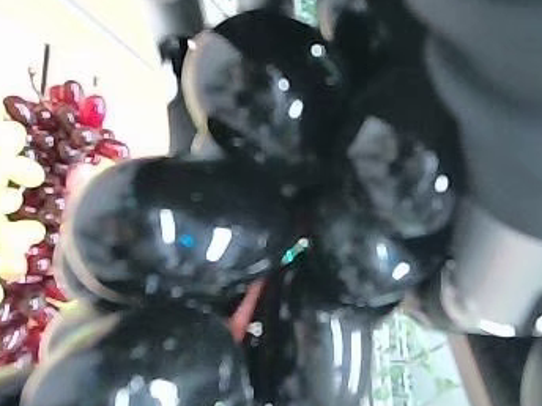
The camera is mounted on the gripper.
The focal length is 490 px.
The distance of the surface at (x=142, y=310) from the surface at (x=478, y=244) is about 5 cm.
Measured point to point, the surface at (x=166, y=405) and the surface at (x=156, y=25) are 8 cm apart.
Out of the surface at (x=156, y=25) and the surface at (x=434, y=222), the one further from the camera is the surface at (x=156, y=25).
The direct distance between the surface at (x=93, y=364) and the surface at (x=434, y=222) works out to 6 cm.
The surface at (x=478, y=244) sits 7 cm from the camera.
